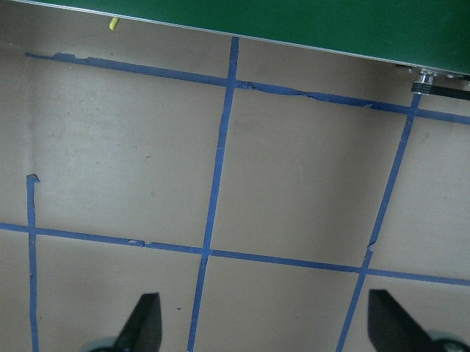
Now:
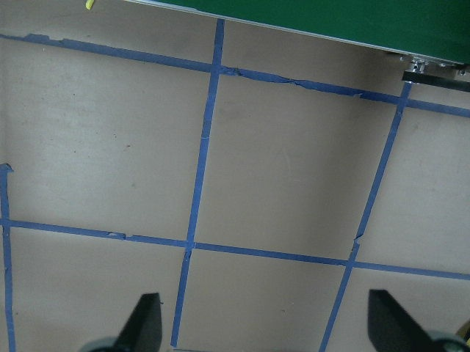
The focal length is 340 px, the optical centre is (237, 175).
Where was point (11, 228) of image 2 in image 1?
[36, 235]
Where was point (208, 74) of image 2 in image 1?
[224, 88]
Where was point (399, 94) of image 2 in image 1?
[409, 105]
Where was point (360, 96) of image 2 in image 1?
[371, 107]
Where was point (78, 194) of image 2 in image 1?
[100, 203]
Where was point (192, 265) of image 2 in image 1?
[208, 271]
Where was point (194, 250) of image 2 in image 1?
[210, 257]
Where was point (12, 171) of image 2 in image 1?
[38, 181]
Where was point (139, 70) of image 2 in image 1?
[158, 85]
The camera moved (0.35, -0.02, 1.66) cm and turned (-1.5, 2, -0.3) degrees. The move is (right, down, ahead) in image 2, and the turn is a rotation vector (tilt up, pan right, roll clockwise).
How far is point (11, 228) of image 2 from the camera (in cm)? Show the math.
Match in image 1: (36, 235)
Lens distortion: small
With the camera's turn undone = (36, 235) rotated by (1.5, -2, 0.3) degrees = (20, 226)
Parallax in x = 20 - 11 = 9 px, too small to triangulate
Depth by eye ≈ 45.8 cm
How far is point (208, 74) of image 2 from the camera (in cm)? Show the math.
Match in image 1: (224, 88)
Lens distortion: small
With the camera's turn undone = (224, 88) rotated by (1.5, -2, 0.3) degrees = (212, 78)
Parallax in x = 212 - 208 = 4 px, too small to triangulate
Depth by eye ≈ 40.8 cm
